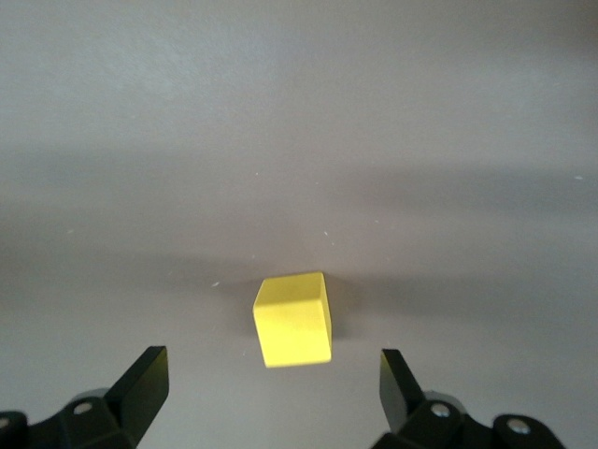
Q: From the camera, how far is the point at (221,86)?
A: 0.256 m
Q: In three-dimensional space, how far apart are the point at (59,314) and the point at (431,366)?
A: 0.335 m
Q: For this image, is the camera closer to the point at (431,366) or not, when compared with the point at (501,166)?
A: No
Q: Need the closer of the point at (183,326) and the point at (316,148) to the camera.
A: The point at (316,148)
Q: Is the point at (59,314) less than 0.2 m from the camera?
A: No
